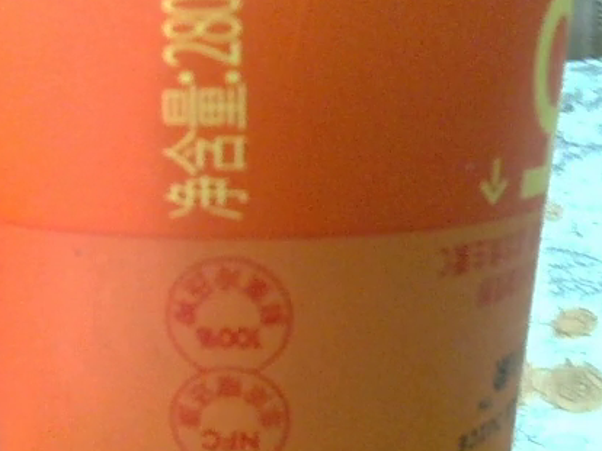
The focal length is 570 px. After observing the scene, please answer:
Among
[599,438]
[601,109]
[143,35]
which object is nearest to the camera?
[143,35]

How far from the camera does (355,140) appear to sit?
44 mm

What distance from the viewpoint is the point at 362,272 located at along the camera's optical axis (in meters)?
0.045

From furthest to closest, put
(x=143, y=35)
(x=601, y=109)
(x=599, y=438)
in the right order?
(x=601, y=109)
(x=599, y=438)
(x=143, y=35)

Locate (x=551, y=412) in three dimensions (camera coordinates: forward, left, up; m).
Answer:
(0.302, -0.130, -0.098)

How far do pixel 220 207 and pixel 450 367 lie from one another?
2.5 centimetres

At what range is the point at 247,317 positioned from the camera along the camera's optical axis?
44 millimetres

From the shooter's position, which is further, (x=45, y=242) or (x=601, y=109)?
(x=601, y=109)

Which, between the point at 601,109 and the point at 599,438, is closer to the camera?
the point at 599,438

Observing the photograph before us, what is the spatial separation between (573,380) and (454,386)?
297 millimetres

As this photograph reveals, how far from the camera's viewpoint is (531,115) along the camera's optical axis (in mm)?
53

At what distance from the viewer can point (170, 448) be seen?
44 mm

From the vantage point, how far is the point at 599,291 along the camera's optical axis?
33.6 centimetres

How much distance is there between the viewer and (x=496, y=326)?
5.5 centimetres

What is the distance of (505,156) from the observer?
0.051m

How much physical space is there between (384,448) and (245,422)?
0.012m

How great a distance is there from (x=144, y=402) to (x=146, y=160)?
0.76 inches

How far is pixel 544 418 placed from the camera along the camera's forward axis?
0.990 feet

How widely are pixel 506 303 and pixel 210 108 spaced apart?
0.109 feet

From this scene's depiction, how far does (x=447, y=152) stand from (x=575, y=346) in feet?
1.032

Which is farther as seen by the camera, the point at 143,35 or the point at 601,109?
the point at 601,109

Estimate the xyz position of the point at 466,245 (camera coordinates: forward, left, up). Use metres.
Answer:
(0.050, -0.014, -0.002)

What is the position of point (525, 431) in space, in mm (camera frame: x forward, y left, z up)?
(300, -117, -107)
